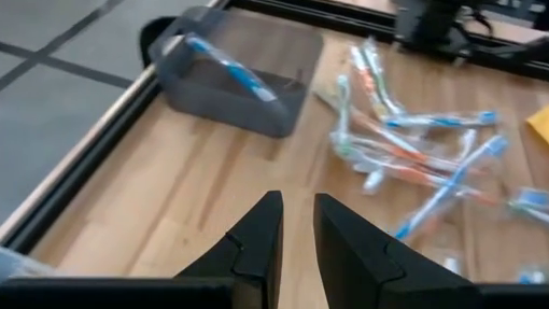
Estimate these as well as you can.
### How far would I have to move to get from the bin at pixel column 235, row 75 to the spot at column 343, row 237 in a straight line (cm)?
Estimated: 43.0 centimeters.

### How far would I have to move to get from the spot at column 252, row 224 to the spot at column 346, row 89 in a straight line (cm)?
Estimated: 45.8 centimeters.

### How far would I have to move to get from the spot at column 477, row 270 to the spot at column 275, row 144 in a straight line (cm)?
Estimated: 25.8 centimeters.

### How far would I have to move to get from the spot at column 509, row 167 to the spot at column 335, row 208 in a straight line (cm)?
Estimated: 46.1 centimeters.

### distance from camera to the spot at column 275, row 144 (cm)?
Roughly 44.1 centimeters from the viewpoint.

### If I'm looking through this camera, how far away is the bin at pixel column 235, row 75 (cm)?
The bin at pixel column 235, row 75 sits about 48.1 centimeters away.

### Figure out the depth difference between the spot at column 477, row 270 and the closer spot at column 252, row 224
[cm]
The spot at column 477, row 270 is farther by 27.2 centimeters.

### The spot at column 346, row 89 — depth (cm)?
That's 51.3 centimeters.

